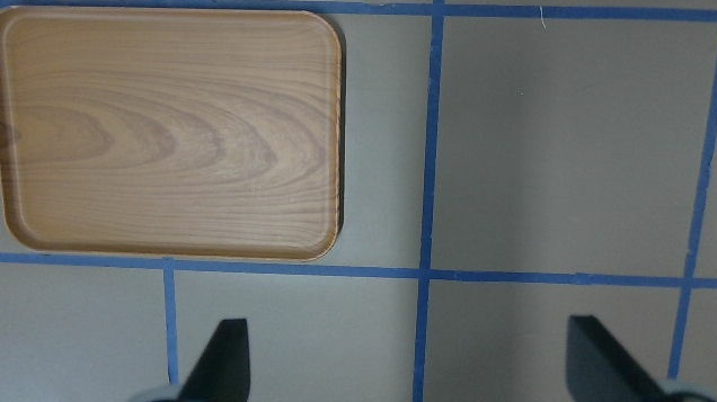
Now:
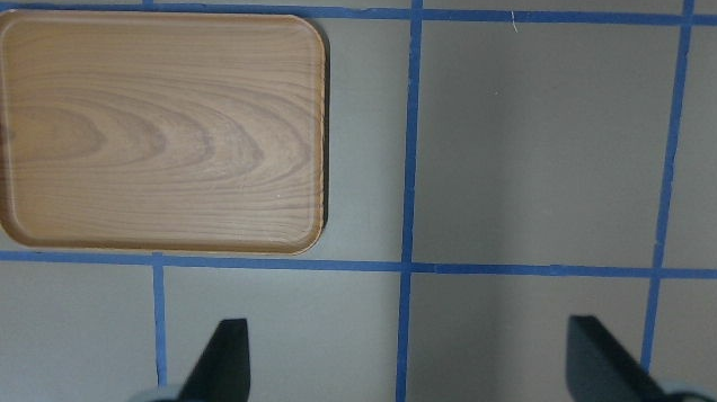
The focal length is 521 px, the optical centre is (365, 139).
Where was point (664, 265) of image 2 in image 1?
[696, 274]
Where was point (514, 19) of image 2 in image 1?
[543, 15]
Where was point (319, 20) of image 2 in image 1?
[335, 16]
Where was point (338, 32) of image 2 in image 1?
[355, 28]
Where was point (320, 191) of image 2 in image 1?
[335, 196]
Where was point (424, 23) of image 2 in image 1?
[446, 18]
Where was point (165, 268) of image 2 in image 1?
[176, 272]
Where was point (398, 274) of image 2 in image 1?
[416, 281]
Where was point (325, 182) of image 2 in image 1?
[340, 186]
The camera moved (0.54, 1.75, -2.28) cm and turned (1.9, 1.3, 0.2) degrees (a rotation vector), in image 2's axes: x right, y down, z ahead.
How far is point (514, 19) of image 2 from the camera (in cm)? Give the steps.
Same point in image 1: (543, 15)
Lens distortion: small
With the camera's turn undone = (543, 15) rotated by (-1.9, -1.3, -0.2) degrees = (528, 33)
Parallax in x = 528 - 514 = 14 px
Pixels from centre = 528 - 365 = 163 px
Depth = (focal length * move right - pixels from centre * move ahead) / parallax = (521 * 0.54 - 163 * (-2.28)) / 14 = (281.34 - (-371.64)) / 14 = 652.98 / 14 = 46.6 cm
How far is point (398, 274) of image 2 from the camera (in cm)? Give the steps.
Same point in image 1: (416, 281)
Lens distortion: small
With the camera's turn undone = (416, 281) rotated by (-1.9, -1.3, -0.2) degrees = (405, 299)
Parallax in y = 299 - 274 = 25 px
Pixels from centre = 299 - 139 = 160 px
Depth = (focal length * move down - pixels from centre * move ahead) / parallax = (521 * 1.75 - 160 * (-2.28)) / 25 = (911.75 - (-364.8)) / 25 = 1276.55 / 25 = 51.1 cm
